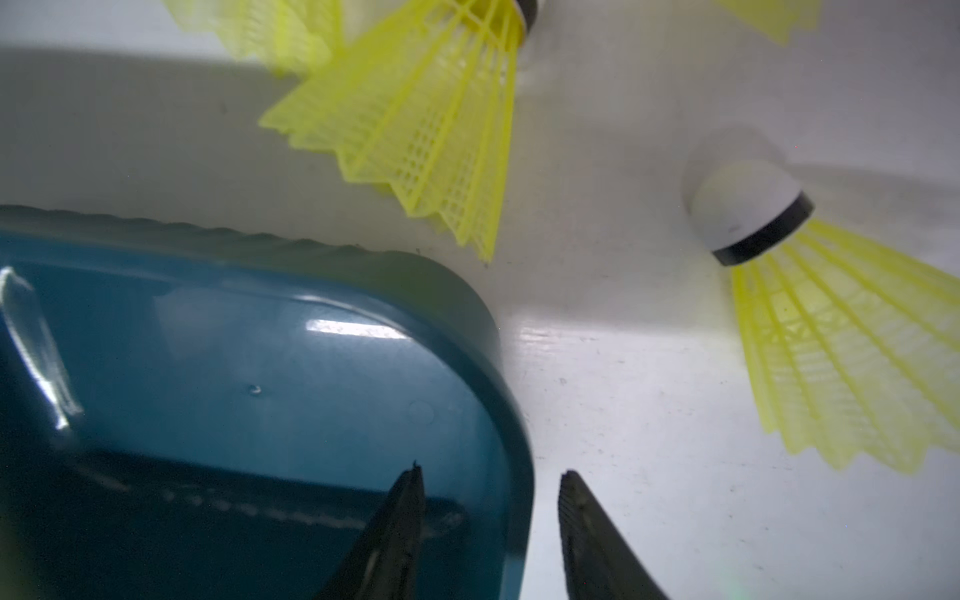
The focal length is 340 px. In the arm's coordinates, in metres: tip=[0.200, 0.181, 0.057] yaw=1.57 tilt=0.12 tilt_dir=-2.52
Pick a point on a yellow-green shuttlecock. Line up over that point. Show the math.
Yellow-green shuttlecock: at (255, 34)
Going straight down, the gripper lands at: (491, 376)
Gap right in the picture ≈ -0.075 m
Gap up in the picture ≈ 0.116 m
Picture right, in the arm's axes = (cos(yaw), sin(yaw)) = (cos(1.57), sin(1.57)) = (0.001, 1.000)
Picture up, in the arm's axes = (-sin(yaw), cos(yaw)) = (-1.000, 0.001)
Move = gap right × picture right + gap up × picture up = -0.075 × (0.001, 1.000) + 0.116 × (-1.000, 0.001) = (-0.116, -0.075) m
Goal = tip + move = (0.200, 0.181) + (-0.116, -0.075) = (0.084, 0.106) m
Length of the move = √((-0.116)² + (-0.075)²) = 0.138 m
Already lined up (within 0.02 m)? 0.138 ≥ 0.02, so no
